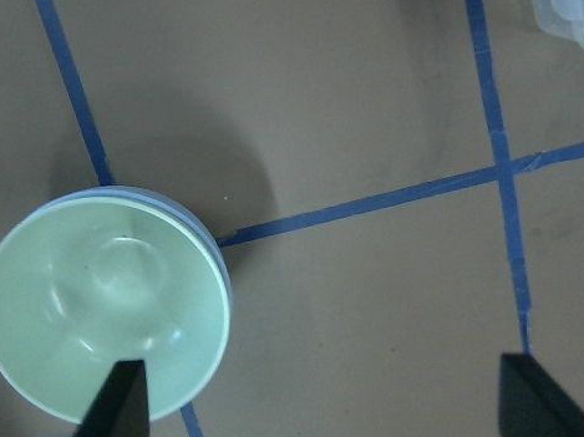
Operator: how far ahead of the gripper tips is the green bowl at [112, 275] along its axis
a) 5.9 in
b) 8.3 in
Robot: b
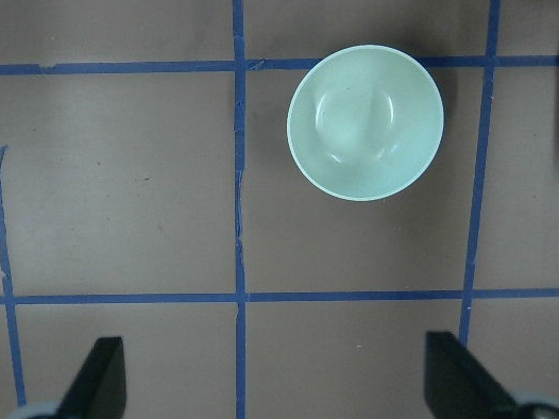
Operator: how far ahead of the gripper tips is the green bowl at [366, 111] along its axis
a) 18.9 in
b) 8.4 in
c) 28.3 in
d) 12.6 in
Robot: d
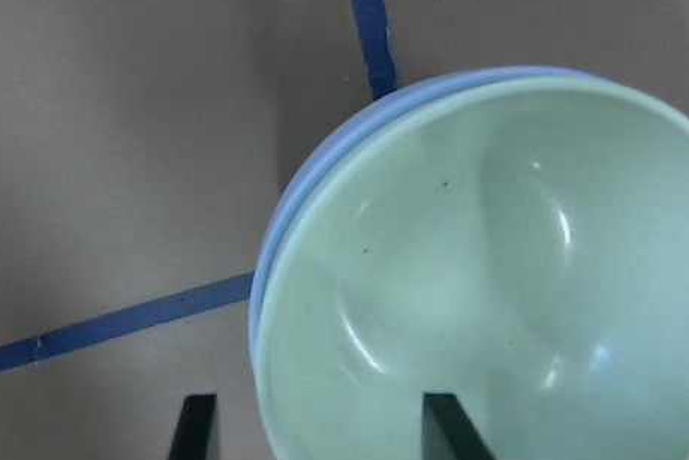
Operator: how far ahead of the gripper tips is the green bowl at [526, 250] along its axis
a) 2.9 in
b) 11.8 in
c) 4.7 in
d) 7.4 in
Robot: a
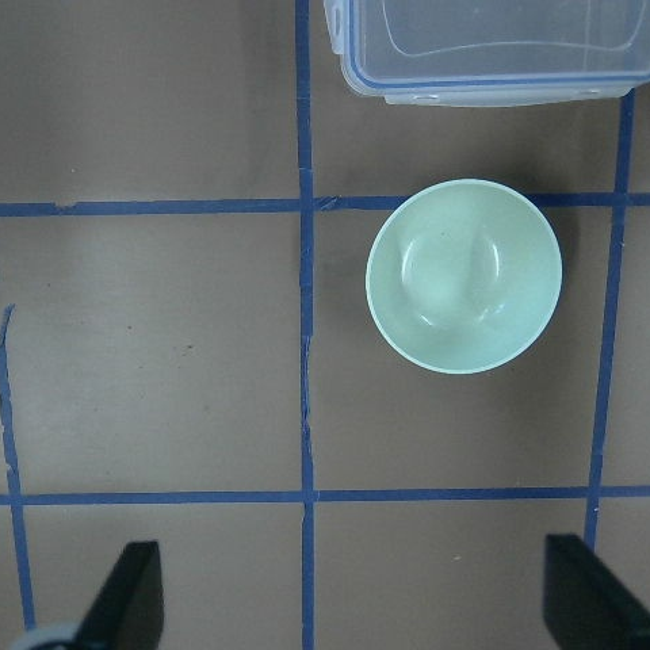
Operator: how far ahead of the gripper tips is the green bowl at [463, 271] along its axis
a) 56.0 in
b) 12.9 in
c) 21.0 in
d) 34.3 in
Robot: b
